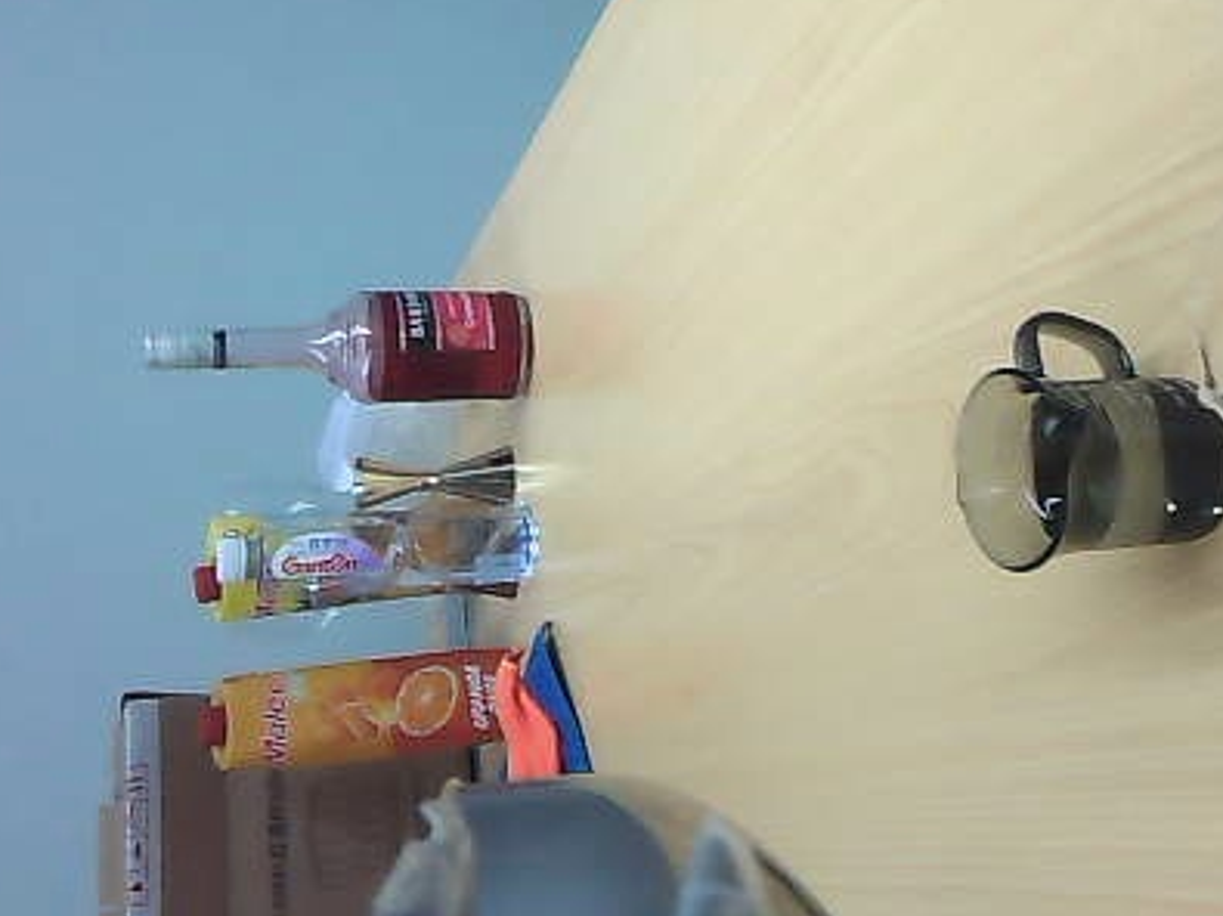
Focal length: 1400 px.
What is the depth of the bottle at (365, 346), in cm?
105.6
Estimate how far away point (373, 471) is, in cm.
117.9
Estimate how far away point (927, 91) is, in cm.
56.9
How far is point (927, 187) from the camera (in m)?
0.57
